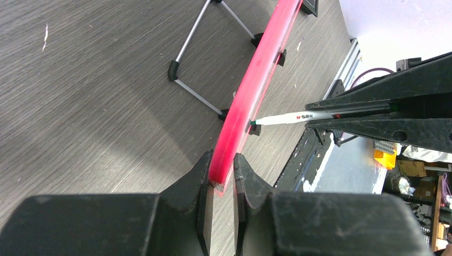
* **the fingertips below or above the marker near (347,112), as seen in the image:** Below
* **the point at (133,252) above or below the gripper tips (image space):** Below
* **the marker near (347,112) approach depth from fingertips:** 6.1 centimetres
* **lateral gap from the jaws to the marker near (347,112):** Right by 11.2 centimetres
